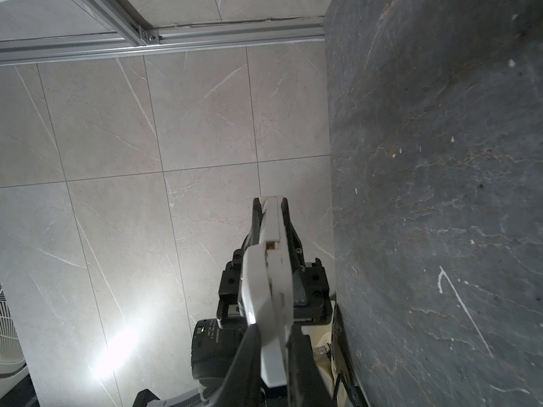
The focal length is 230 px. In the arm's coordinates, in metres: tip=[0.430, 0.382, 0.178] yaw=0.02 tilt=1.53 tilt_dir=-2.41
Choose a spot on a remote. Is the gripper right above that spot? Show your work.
Remote: pixel (273, 226)
Spot straight below the gripper: (275, 334)
Gap right in the picture ≈ -0.052 m
Gap up in the picture ≈ -0.027 m (measured parallel to the ground, though from here the point appears above the landing spot)
Picture right, in the arm's axes = (cos(yaw), sin(yaw)) = (cos(0.02), sin(0.02)) = (1.000, 0.020)
Picture up, in the arm's axes = (-sin(yaw), cos(yaw)) = (-0.020, 1.000)
Move = gap right × picture right + gap up × picture up = -0.052 × (1.000, 0.020) + (-0.027) × (-0.020, 1.000) = (-0.051, -0.028) m
Goal = tip + move = (0.430, 0.382) + (-0.051, -0.028) = (0.379, 0.354) m
Length of the move = √((-0.051)² + (-0.028)²) = 0.058 m
Lined up (within 0.02 m)? 0.058 ≥ 0.02, so no
